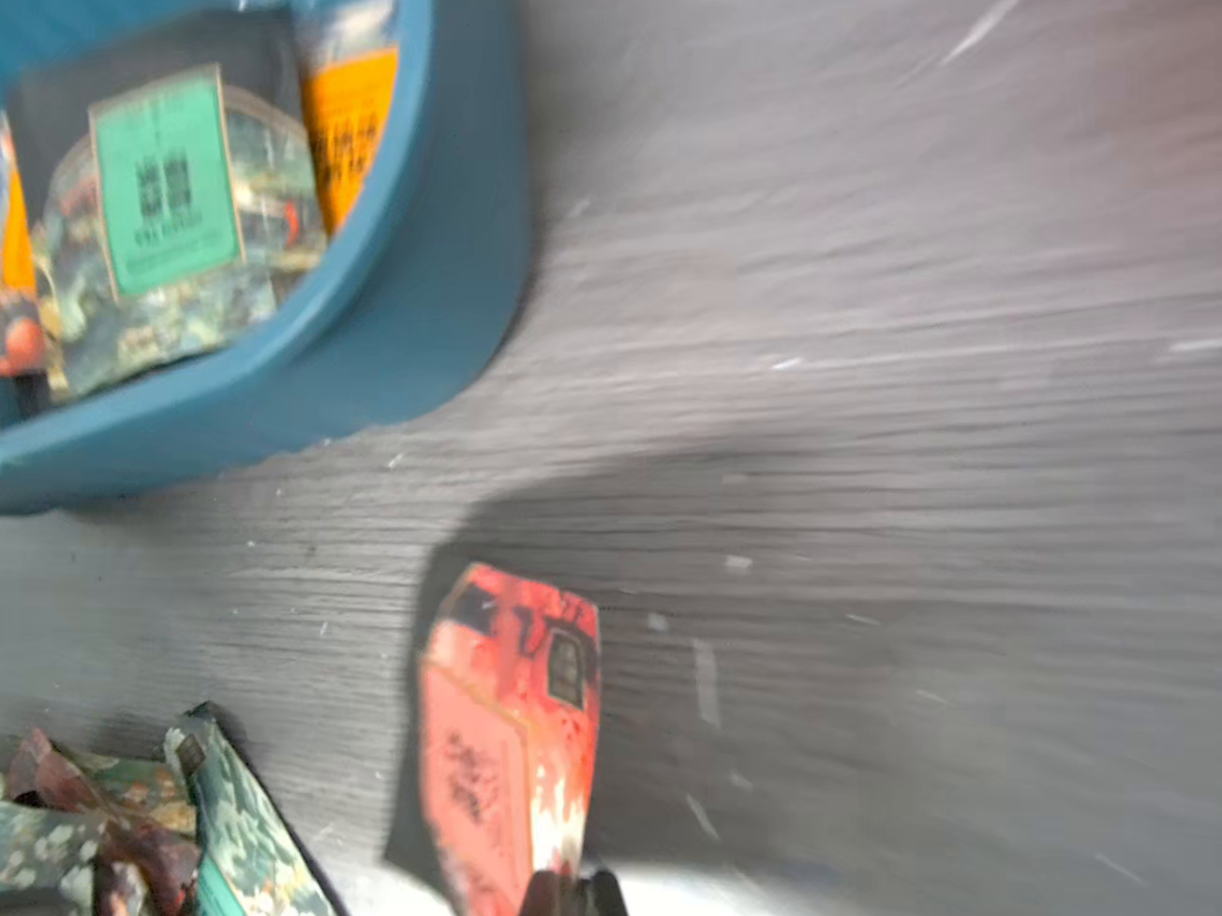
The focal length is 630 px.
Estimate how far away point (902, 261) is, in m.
0.129
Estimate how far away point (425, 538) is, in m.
0.166
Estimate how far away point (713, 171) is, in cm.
14.5
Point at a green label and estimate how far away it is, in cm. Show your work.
Pixel: (161, 129)
Edge pixels: (153, 85), (179, 279)
Apparent span = sqrt((179 - 153)**2 + (279 - 85)**2) = 196 px
True span ~ 5.0 cm
Depth = focal length * true span / apparent span = 630 * 5.0 / 196 = 16.1 cm
